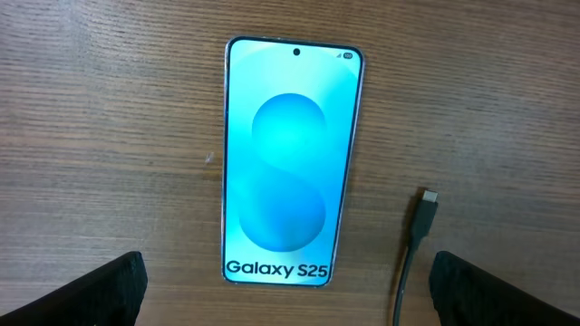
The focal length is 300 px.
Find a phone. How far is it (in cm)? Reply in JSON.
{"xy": [293, 78], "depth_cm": 15.2}
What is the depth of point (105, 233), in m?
0.177
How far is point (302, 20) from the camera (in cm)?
15.1
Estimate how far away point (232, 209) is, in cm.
17.1
